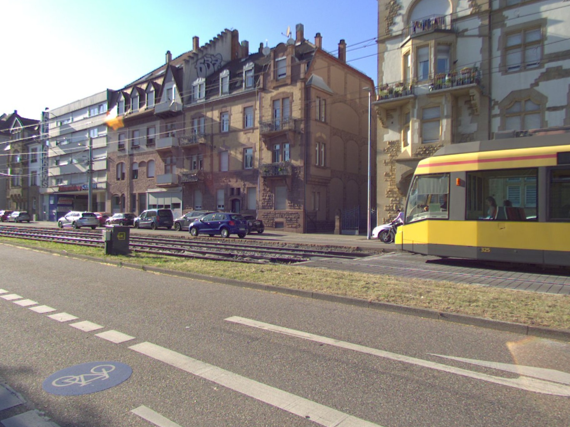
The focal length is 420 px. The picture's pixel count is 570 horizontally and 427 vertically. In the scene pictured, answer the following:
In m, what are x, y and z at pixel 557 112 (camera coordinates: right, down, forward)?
(13.97, -5.04, 22.21)

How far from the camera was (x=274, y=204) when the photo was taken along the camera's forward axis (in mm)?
33349

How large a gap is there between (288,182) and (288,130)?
3.88 meters

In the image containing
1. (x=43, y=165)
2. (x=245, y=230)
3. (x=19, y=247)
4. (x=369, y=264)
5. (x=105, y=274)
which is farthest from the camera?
(x=43, y=165)

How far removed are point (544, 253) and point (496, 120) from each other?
52.9ft

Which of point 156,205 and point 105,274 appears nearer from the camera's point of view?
point 105,274

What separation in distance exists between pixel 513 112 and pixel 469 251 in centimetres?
1592

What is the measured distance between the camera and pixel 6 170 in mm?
69313

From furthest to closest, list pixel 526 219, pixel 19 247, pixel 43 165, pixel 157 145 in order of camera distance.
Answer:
pixel 43 165
pixel 157 145
pixel 19 247
pixel 526 219

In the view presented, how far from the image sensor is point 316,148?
32.8 m

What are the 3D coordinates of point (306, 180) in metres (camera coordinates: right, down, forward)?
(1.58, -2.42, 31.73)

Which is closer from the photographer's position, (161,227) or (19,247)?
(19,247)

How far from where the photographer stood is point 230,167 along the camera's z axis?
120 feet

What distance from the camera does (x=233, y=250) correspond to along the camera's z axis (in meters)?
16.9

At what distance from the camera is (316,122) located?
3222 centimetres

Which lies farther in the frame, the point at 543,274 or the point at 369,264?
the point at 369,264

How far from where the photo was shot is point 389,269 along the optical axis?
10605mm

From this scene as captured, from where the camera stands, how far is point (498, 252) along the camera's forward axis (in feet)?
34.9

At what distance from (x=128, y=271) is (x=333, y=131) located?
2781cm

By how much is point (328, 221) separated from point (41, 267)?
25955 millimetres

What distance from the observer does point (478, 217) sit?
36.0 feet

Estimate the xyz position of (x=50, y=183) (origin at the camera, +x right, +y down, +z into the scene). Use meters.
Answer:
(-34.43, -4.31, 58.89)

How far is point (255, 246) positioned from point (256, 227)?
17.3 feet
